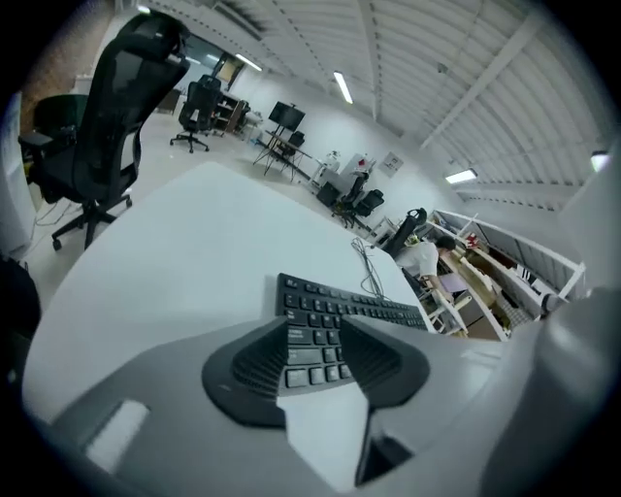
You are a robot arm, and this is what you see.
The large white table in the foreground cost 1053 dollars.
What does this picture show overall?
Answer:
A fisheye view past two dark gripper fingers shows a black keyboard and a cable on a white table, with office chairs, a screen, shelves and a person in the room beyond.
Depth comparison between pixel (221, 145) and the keyboard near (364, 307): which is farther?
Answer:
Pixel (221, 145).
Pixel (206, 149) — depth? No need to be exact.
Answer:
Approximately 6ft.
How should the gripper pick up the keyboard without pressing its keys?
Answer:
Grip it by its outer edges.
Find the depth of pixel (426, 291). No need to be exact.
Answer:
Approximately 5ft.
Estimate the distance from the camera to pixel (441, 206). No need to be exact.
Answer:
Approximately 10ft.
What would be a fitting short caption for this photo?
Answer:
A gripper reaches over a white table in a bright office workspace.
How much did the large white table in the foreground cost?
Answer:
The large white table cost 1053 dollars.
